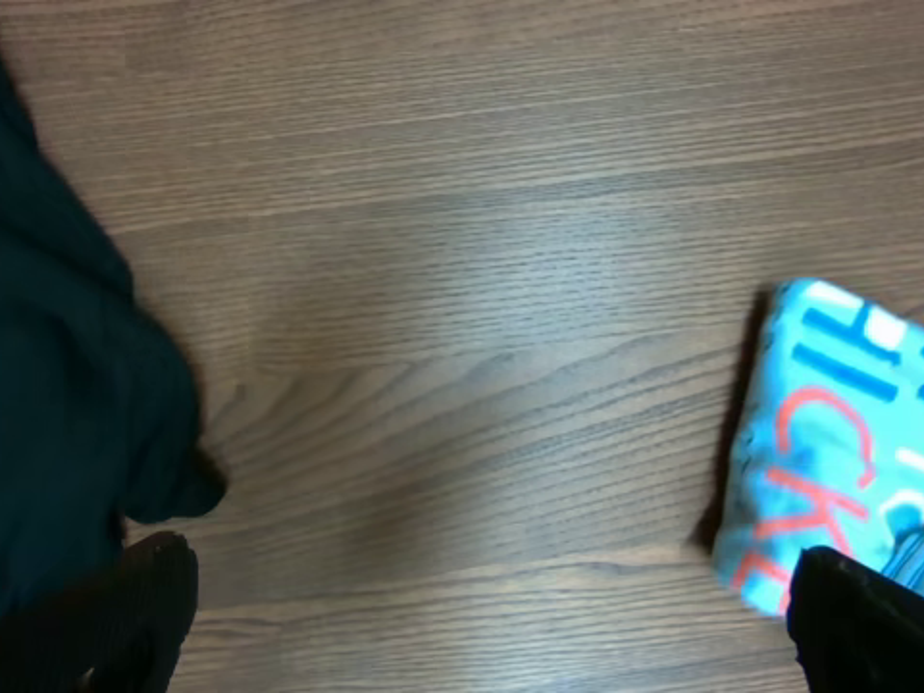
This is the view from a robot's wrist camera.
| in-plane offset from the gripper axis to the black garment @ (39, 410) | 22.5 centimeters left and 8.9 centimeters down |
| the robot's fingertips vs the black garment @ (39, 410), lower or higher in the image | lower |
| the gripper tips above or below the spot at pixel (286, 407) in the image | below |
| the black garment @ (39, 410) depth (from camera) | 30.4 centimeters |
